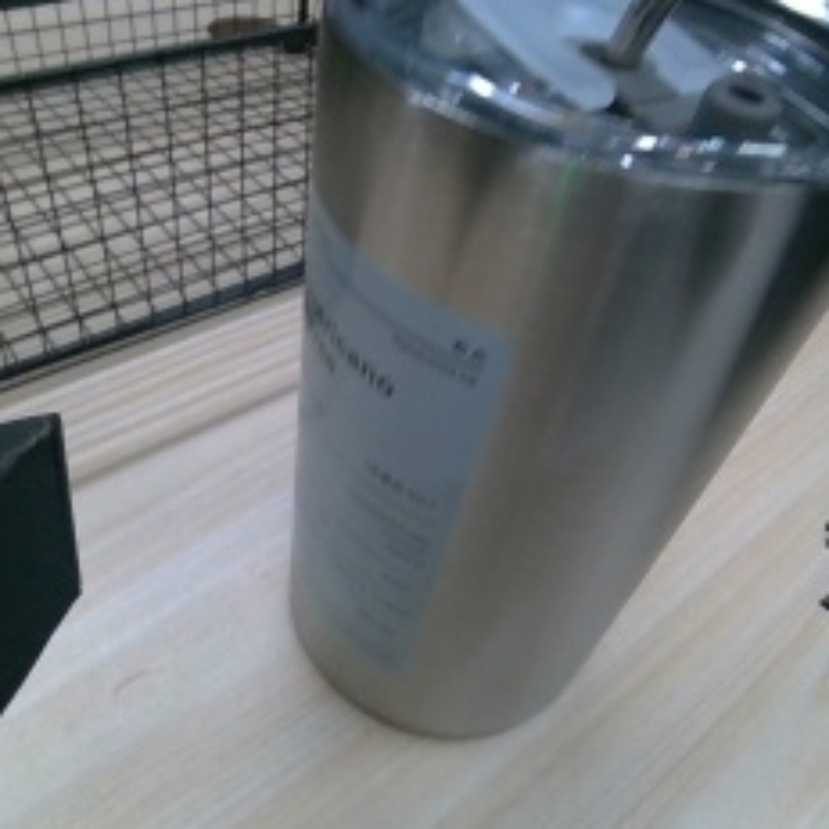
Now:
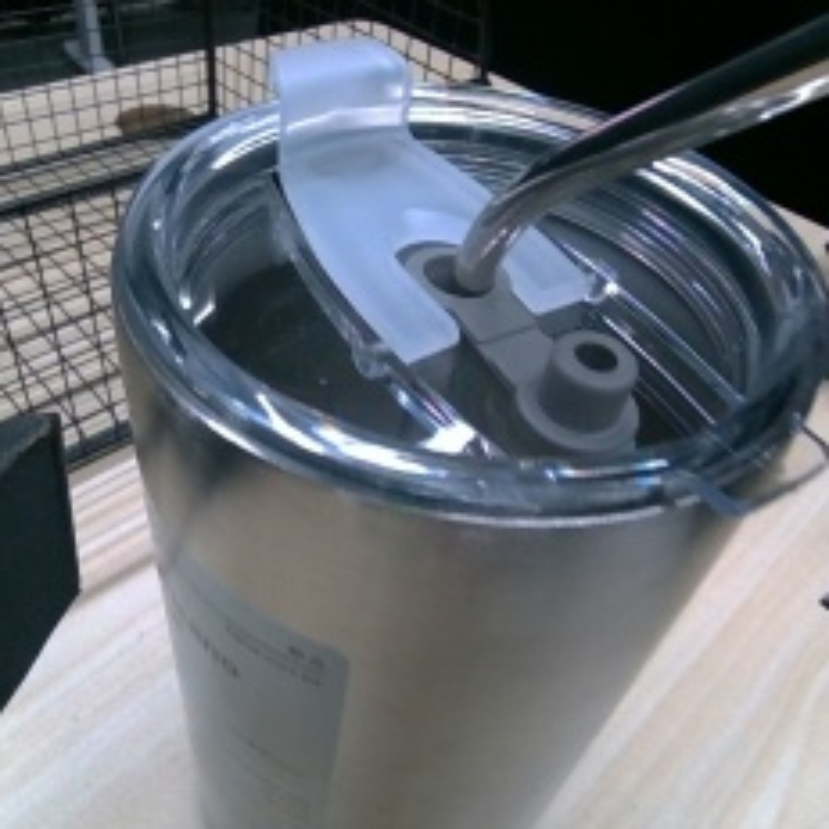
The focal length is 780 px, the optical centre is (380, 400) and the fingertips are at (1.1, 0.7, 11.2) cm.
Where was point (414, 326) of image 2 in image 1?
[577, 81]
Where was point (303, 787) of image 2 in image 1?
[428, 521]
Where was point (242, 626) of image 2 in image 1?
[411, 328]
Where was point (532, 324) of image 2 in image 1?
[677, 94]
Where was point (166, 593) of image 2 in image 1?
[322, 339]
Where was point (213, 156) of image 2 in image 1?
out of view
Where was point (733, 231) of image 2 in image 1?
out of view
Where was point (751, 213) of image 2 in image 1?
out of view
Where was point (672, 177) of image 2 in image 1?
out of view
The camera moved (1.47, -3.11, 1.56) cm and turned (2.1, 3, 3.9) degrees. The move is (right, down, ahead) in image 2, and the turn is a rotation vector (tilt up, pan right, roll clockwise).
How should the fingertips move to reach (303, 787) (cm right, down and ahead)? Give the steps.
In image 1: (428, 521)
Lens distortion: small
Corrected for the turn = (428, 521) rotated by (-2.1, -3, -3.9) degrees = (396, 548)
Parallax in y = 548 − 787 = -239 px
Pixels from centre = 548 − 400 = 148 px
Depth = (focal length × move down − pixels from centre × move ahead) ÷ parallax = (780 × (-3.11) − 148 × 1.56) ÷ (-239) = (-2425.8 − 230.88) ÷ (-239) = -2656.68 ÷ (-239) = 11.1 cm
Right of the camera = (x − centre x) × depth ÷ focal length = (303 − 380) × 11.1 ÷ 780 = -1.1 cm
Down from the camera = (y − centre y) × depth ÷ focal length = (787 − 400) × 11.1 ÷ 780 = 5.5 cm
Offset = (right, down, depth) − fingertips = (-1.1, 5.5, 11.1) − (1.1, 0.7, 11.2) = (-2.2, 4.8, -0.1) cm
Between the fingers? no
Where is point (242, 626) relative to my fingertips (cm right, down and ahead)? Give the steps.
In image 1: (411, 328)
Lens distortion: small
Corrected for the turn = (411, 328) rotated by (-2.1, -3, -3.9) degrees = (366, 356)
Parallax in y = 356 − 626 = -270 px
Pixels from centre = 356 − 400 = -44 px
Depth = (focal length × move down − pixels from centre × move ahead) ÷ parallax = (780 × (-3.11) − (-44) × 1.56) ÷ (-270) = (-2425.8 − (-68.64)) ÷ (-270) = -2357.16 ÷ (-270) = 8.7 cm
Right of the camera = (x − centre x) × depth ÷ focal length = (242 − 380) × 8.7 ÷ 780 = -1.5 cm
Down from the camera = (y − centre y) × depth ÷ focal length = (626 − 400) × 8.7 ÷ 780 = 2.5 cm
Offset = (right, down, depth) − fingertips = (-1.5, 2.5, 8.7) − (1.1, 0.7, 11.2) = (-2.6, 1.8, -2.5) cm
Between the fingers? maybe
